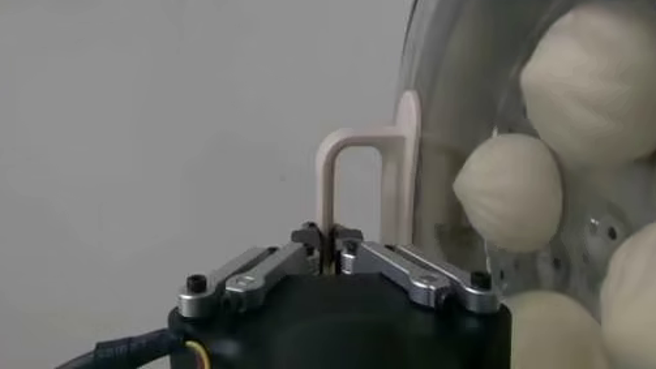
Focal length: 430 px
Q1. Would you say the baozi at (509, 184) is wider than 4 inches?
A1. no

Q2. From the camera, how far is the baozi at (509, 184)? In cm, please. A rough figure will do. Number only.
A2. 26

